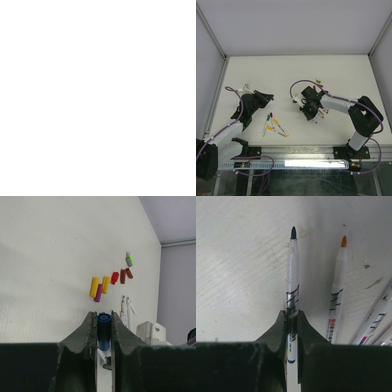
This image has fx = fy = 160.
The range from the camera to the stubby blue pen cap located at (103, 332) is 5.0 in.
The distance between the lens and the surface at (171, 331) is 30.8 in.
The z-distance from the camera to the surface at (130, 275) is 19.1 in.
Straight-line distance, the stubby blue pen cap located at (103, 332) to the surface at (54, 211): 8.5 in.
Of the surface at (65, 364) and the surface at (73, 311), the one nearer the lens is the surface at (65, 364).
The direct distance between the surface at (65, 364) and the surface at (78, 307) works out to 10.3 in.
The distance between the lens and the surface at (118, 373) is 2.3 in.
